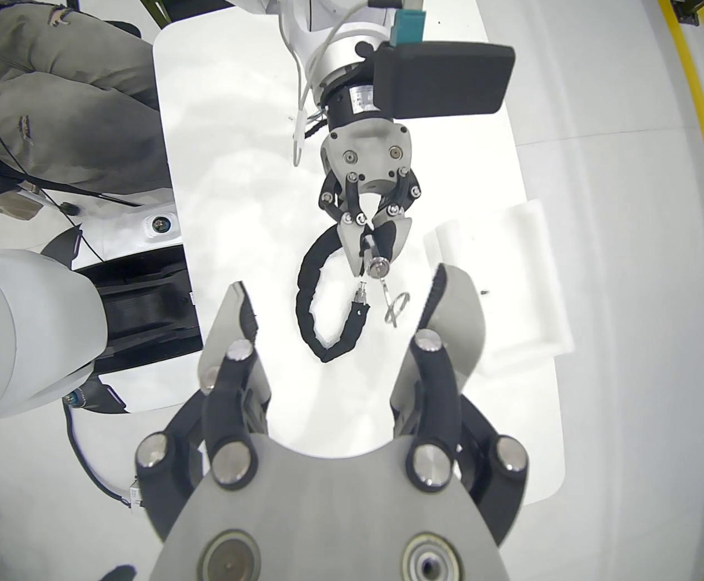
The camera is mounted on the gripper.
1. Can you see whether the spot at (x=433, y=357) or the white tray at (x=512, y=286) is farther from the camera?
white tray at (x=512, y=286)
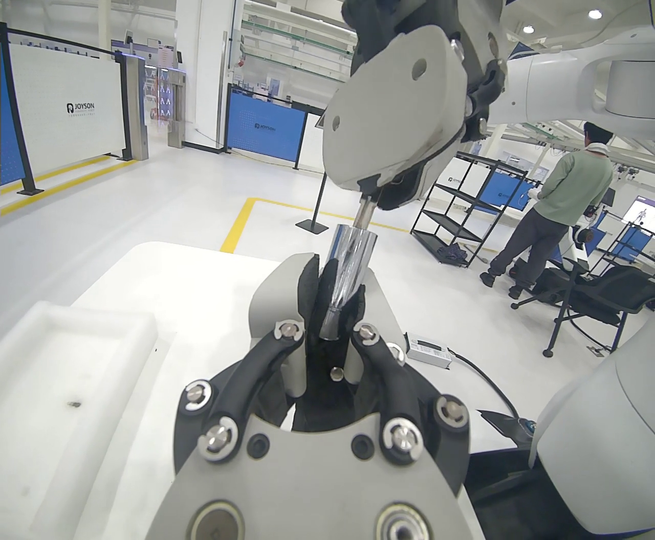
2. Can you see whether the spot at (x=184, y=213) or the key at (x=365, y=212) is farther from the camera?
spot at (x=184, y=213)
